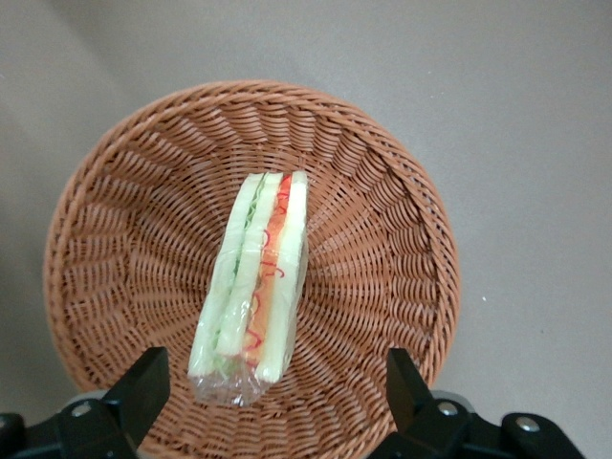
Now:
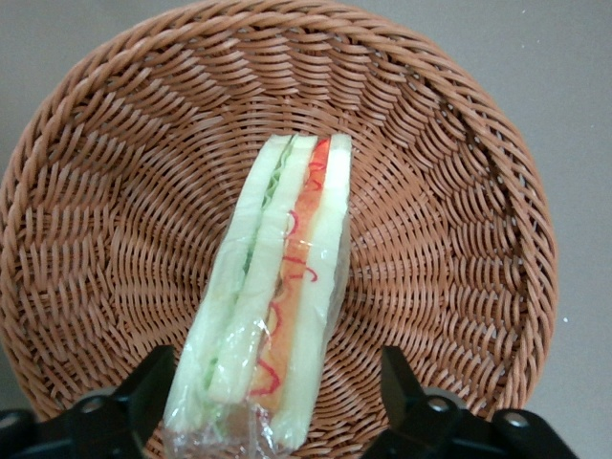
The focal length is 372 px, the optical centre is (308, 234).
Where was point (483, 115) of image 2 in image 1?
[397, 155]
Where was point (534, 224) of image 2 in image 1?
[439, 229]
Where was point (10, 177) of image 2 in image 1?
[58, 216]
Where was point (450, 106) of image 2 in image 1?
[373, 149]
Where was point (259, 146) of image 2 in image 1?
[240, 182]
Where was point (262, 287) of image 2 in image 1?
[247, 282]
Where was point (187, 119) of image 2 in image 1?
[185, 164]
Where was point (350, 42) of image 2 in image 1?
[300, 109]
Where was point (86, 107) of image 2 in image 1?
[113, 163]
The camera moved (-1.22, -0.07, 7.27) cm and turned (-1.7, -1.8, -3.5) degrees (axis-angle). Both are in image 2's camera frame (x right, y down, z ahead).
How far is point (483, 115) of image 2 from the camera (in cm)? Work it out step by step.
Same point in image 1: (397, 155)
Lens distortion: small
Without the rotation = (397, 155) rotated by (1.7, 1.8, 3.5) degrees = (415, 149)
Parallax in x = 415 - 483 = -68 px
Pixels from centre = 415 - 308 = 107 px
Depth = (focal length * move right - pixels from centre * move ahead) / parallax = (372 * (-1.22) - 107 * 7.27) / (-68) = (-453.84 - 777.89) / (-68) = -1231.73 / (-68) = 18.1 cm
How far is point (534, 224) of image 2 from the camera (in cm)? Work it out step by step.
Same point in image 1: (439, 229)
Lens distortion: small
Without the rotation = (439, 229) rotated by (1.7, 1.8, 3.5) degrees = (453, 226)
Parallax in x = 453 - 534 = -81 px
Pixels from centre = 453 - 308 = 145 px
Depth = (focal length * move right - pixels from centre * move ahead) / parallax = (372 * (-1.22) - 145 * 7.27) / (-81) = (-453.84 - 1054.15) / (-81) = -1507.99 / (-81) = 18.6 cm
